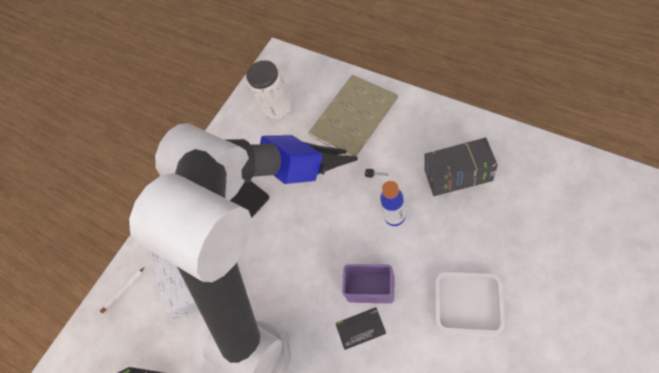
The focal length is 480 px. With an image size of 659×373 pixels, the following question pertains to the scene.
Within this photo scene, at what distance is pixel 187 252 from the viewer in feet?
1.66

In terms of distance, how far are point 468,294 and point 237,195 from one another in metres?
0.53

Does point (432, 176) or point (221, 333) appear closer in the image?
point (221, 333)

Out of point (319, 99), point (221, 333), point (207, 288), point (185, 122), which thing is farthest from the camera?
point (185, 122)

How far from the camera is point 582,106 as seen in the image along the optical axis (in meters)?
1.91

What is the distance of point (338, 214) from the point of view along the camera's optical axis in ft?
3.36

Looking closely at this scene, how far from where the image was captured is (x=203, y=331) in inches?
38.20

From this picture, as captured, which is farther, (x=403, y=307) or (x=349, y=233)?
(x=349, y=233)

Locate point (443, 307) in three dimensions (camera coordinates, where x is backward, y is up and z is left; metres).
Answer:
(-0.903, -0.227, -0.213)

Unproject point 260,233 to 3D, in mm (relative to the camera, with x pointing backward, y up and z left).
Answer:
(-1039, -101, 148)

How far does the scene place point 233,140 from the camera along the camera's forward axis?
74.7 cm

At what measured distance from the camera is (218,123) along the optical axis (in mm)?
1185

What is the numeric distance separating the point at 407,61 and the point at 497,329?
1.53m

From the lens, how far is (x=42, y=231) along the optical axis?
2.13 m

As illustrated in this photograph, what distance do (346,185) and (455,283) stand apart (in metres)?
0.30

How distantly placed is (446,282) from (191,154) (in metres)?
0.54

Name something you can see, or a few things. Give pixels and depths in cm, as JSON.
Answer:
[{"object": "bin", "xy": [368, 284], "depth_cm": 94.7}, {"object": "card", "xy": [360, 328], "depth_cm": 91.6}, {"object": "book", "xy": [353, 115], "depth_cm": 110.7}, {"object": "box", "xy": [460, 166], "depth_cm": 94.0}]

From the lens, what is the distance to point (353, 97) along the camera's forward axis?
3.700 ft
